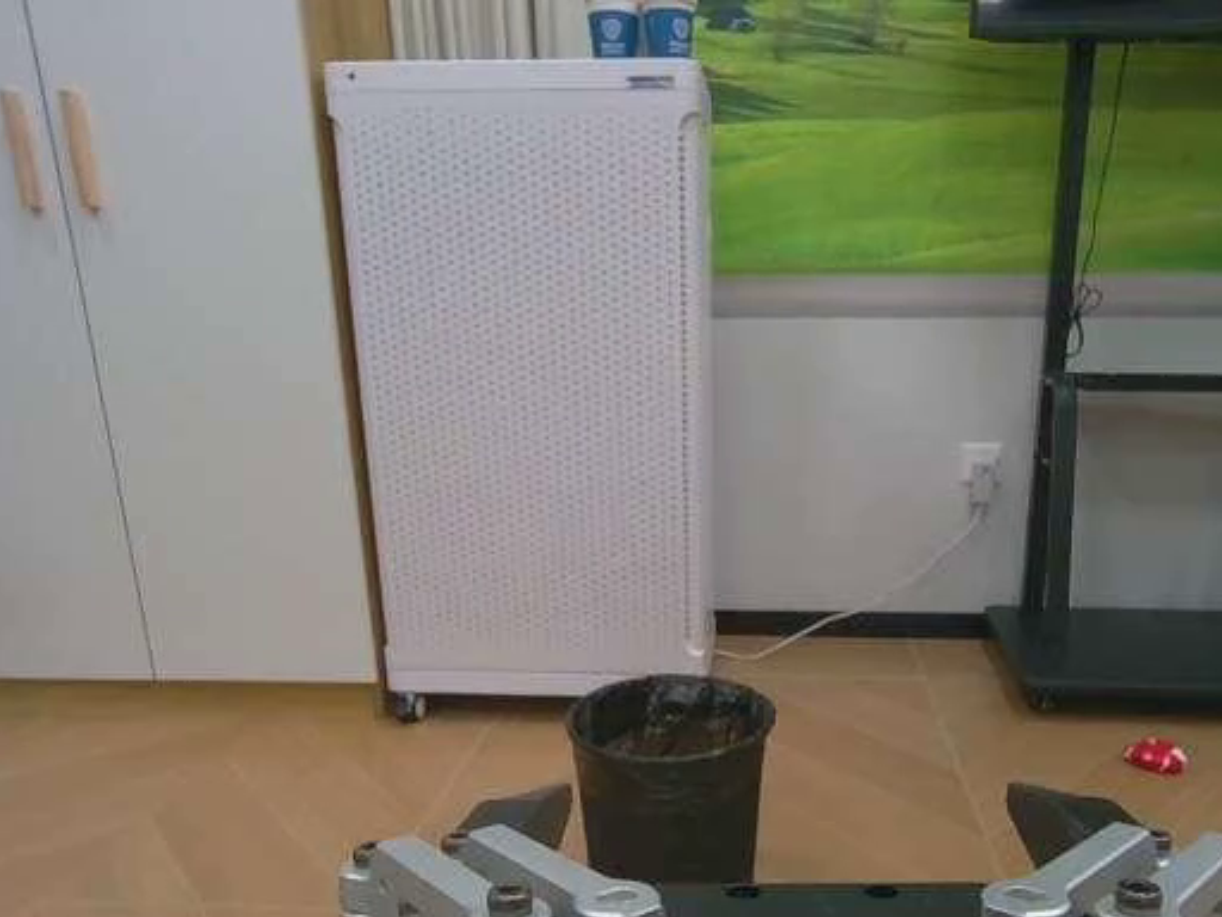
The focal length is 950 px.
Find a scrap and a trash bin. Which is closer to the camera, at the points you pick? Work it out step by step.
Scrap: pixel (1156, 755), depth ≈ 150.5 cm
Trash bin: pixel (671, 779), depth ≈ 98.3 cm
Depths: 98.3 < 150.5
Closer to the camera: trash bin
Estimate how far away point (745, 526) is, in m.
2.066
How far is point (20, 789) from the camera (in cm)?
143.7
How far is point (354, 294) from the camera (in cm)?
148.0
